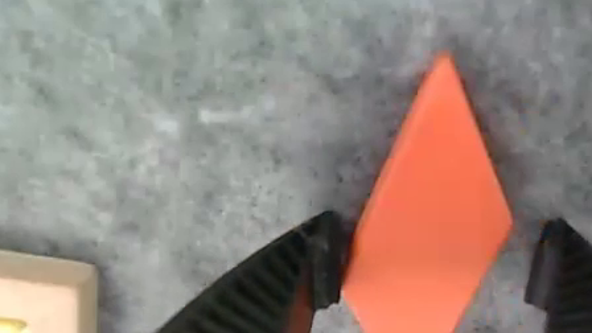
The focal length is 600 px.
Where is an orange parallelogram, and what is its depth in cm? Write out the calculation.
Position in the image: (422, 179)
Endpoints: (367, 200), (495, 260)
Span in the image = sqrt((495 - 367)^2 + (260 - 200)^2) = 141 px
Physical span ≈ 2.6 cm
Depth = focal length * physical span / span in the image = 600 * 2.6 / 141 = 11.1 cm
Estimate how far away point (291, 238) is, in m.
0.109
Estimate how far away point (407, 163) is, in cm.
10.4
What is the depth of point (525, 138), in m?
0.109
